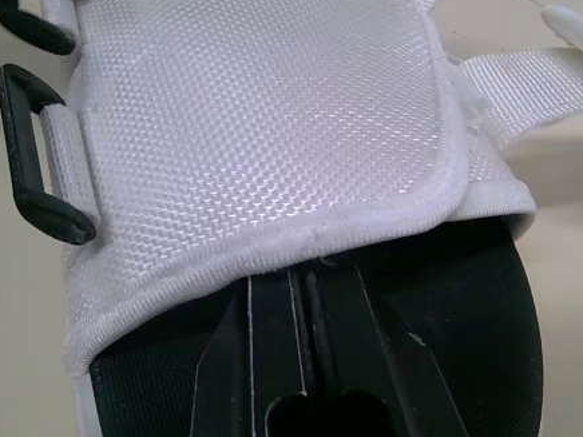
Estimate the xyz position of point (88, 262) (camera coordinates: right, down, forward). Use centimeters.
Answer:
(-3.8, 0.8, 9.5)

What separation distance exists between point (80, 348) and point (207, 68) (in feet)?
0.198

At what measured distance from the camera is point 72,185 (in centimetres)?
9.4

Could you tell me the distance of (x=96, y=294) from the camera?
92 mm

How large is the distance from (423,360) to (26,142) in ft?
0.248

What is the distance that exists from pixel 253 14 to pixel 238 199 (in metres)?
0.051

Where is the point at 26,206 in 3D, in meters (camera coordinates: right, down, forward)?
(-0.044, -0.002, 0.083)

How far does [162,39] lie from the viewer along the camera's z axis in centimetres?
11.3

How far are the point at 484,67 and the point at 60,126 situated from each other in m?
0.110

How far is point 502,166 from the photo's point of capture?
4.71 inches

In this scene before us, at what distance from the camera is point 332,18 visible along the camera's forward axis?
12.1 cm

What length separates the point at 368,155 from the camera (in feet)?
0.316

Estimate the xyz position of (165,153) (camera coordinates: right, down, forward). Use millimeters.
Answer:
(-24, -13, 99)

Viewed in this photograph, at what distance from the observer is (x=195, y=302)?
3.51 inches

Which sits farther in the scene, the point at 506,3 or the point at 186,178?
the point at 506,3

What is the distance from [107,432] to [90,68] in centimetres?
7.7

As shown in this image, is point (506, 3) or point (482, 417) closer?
point (482, 417)

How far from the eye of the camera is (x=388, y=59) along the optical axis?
0.119 meters

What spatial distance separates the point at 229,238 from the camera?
0.083 m
